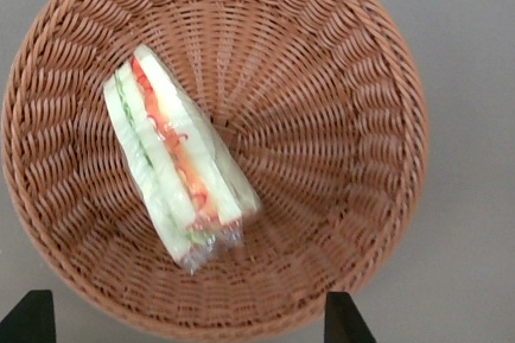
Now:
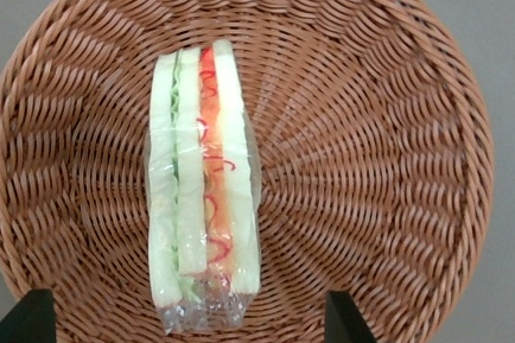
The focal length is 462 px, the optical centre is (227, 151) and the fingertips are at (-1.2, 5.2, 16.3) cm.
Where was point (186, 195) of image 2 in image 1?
[160, 174]
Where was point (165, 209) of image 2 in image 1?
[151, 191]
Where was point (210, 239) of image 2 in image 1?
[191, 196]
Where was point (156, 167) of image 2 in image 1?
[134, 166]
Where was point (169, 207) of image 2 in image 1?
[153, 189]
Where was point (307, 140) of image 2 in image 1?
[268, 93]
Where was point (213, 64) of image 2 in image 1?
[141, 69]
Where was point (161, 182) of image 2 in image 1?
[141, 174]
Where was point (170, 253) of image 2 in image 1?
[168, 221]
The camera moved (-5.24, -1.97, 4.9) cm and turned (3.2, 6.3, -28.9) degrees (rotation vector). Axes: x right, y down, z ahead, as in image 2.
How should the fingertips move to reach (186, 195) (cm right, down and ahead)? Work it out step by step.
In image 1: (160, 174)
Lens distortion: small
Corrected for the turn = (160, 174) rotated by (-3.2, -6.3, 28.9) degrees = (100, 151)
Disparity in x = 100 - 186 = -86 px
Pixels from centre = 100 - 227 = -127 px
Depth = (focal length · move right - pixels from centre · move ahead) / disparity = (462 · (-5.24) - (-127) · 4.9) / (-86) = (-2420.88 - (-622.3)) / (-86) = -1798.58 / (-86) = 20.9 cm
Right of the camera = (x - centre x) · depth / focal length = (186 - 227) · 20.9 / 462 = -1.9 cm
Down from the camera = (y - centre y) · depth / focal length = (195 - 151) · 20.9 / 462 = 2.0 cm
Offset = (right, down, depth) - fingertips = (-1.9, 2.0, 20.9) - (-1.2, 5.2, 16.3) = (-0.7, -3.2, 4.6) cm
Would closing now pinch that exact spot? no
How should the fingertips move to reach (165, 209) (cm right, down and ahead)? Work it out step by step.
In image 1: (151, 191)
Lens distortion: small
Corrected for the turn = (151, 191) rotated by (-3.2, -6.3, 28.9) degrees = (83, 162)
Disparity in x = 83 - 165 = -82 px
Pixels from centre = 83 - 227 = -144 px
Depth = (focal length · move right - pixels from centre · move ahead) / disparity = (462 · (-5.24) - (-144) · 4.9) / (-82) = (-2420.88 - (-705.6)) / (-82) = -1715.28 / (-82) = 20.9 cm
Right of the camera = (x - centre x) · depth / focal length = (165 - 227) · 20.9 / 462 = -2.8 cm
Down from the camera = (y - centre y) · depth / focal length = (209 - 151) · 20.9 / 462 = 2.6 cm
Offset = (right, down, depth) - fingertips = (-2.8, 2.6, 20.9) - (-1.2, 5.2, 16.3) = (-1.6, -2.6, 4.6) cm
Would closing now pinch that exact spot? no
